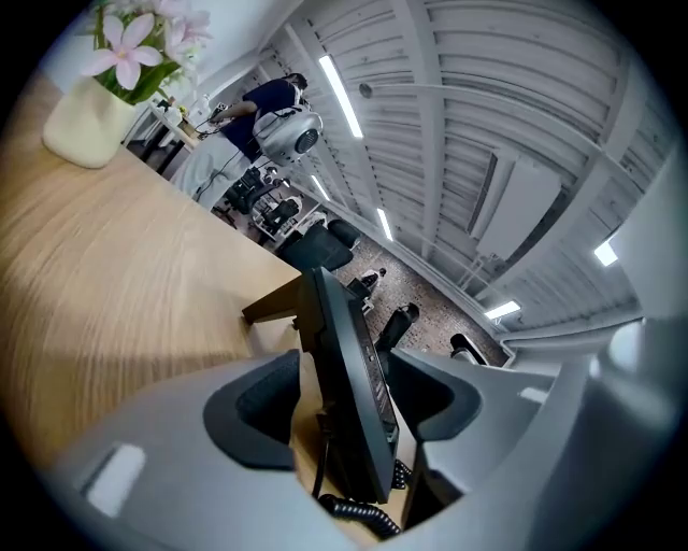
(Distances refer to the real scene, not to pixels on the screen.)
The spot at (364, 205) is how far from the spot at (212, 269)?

455.8 cm

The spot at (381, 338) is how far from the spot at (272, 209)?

338.9 cm

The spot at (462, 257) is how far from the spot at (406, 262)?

144.1 cm

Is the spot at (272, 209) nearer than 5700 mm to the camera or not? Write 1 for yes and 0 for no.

1

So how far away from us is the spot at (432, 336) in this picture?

328.9 cm

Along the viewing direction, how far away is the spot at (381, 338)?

157.5 cm

